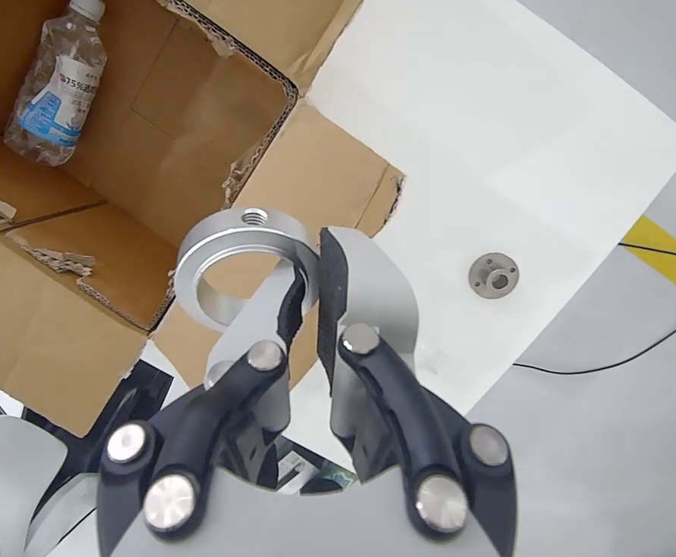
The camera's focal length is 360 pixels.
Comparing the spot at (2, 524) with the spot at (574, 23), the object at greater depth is the spot at (574, 23).
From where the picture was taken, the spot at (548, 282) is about 17 inches away.
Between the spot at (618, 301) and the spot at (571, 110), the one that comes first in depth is the spot at (571, 110).
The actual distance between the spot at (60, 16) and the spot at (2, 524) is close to 25 inches.
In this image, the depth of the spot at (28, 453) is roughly 21 inches.
